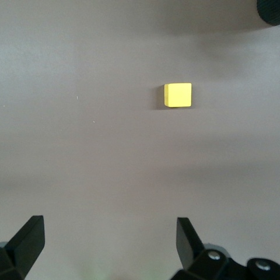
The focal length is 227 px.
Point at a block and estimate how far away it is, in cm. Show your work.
Pixel: (178, 95)
Endpoints: (177, 83), (177, 107)
Span in pixels = 107 - 83 = 24 px
Physical span ≈ 5.1 cm
Distance from the camera = focal length × physical span / span in pixels = 227 × 5.1 / 24 = 48.2 cm
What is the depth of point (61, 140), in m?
0.55
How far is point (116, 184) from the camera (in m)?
0.58
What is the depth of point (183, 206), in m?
0.60
